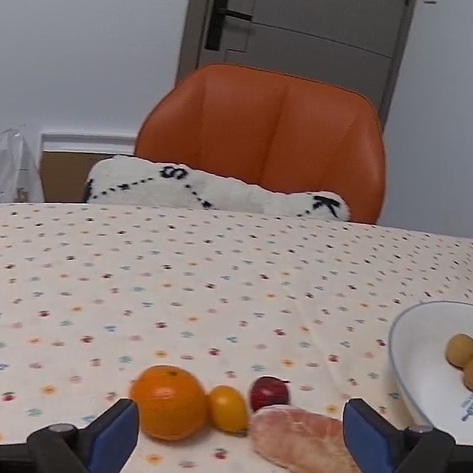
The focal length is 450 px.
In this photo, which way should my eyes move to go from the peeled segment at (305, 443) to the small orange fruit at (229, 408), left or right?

left

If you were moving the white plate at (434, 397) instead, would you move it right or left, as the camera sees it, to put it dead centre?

left

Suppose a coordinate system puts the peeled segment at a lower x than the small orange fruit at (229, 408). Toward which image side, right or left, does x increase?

left

